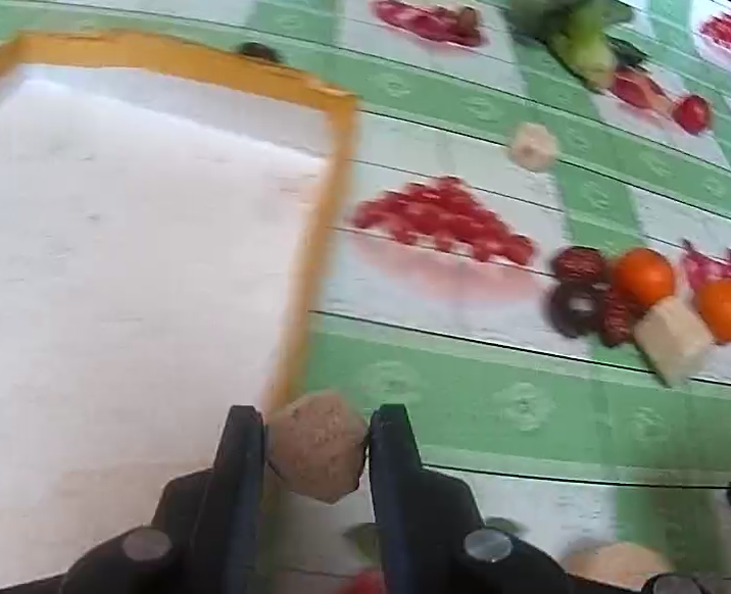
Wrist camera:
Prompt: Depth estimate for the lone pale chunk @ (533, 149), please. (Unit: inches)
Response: 13.4

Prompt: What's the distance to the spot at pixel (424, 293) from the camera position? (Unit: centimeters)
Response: 27.6

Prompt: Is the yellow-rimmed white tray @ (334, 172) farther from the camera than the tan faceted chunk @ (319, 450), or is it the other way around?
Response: yellow-rimmed white tray

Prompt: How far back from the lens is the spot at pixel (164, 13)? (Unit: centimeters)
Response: 35.9

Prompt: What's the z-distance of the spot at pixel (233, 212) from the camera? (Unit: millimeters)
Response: 272

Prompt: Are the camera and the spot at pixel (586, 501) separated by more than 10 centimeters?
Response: yes

